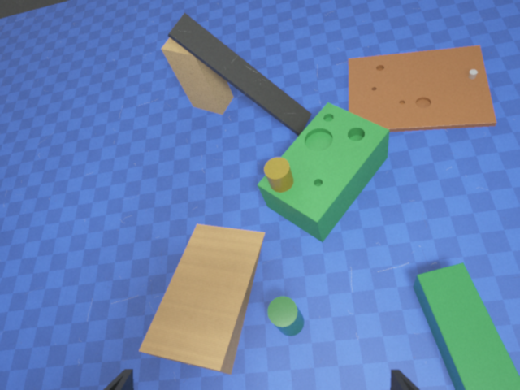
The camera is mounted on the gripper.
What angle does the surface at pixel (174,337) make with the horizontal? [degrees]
13 deg
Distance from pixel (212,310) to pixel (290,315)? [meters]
0.11 meters
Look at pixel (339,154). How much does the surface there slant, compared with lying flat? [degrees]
0 deg
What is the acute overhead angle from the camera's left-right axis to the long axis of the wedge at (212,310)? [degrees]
77 deg
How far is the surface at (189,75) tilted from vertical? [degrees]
0 deg
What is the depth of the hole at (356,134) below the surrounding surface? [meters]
0.02 meters
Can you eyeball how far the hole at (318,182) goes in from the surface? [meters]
0.01 meters
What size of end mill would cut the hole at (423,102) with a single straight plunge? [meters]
0.02 meters
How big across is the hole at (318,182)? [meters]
0.01 meters
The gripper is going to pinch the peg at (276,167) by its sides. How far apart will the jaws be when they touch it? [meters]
0.03 meters
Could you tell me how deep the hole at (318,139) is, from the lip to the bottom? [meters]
0.01 meters
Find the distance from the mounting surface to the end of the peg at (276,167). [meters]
0.03 meters
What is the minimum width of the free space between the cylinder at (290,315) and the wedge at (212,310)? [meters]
0.04 meters
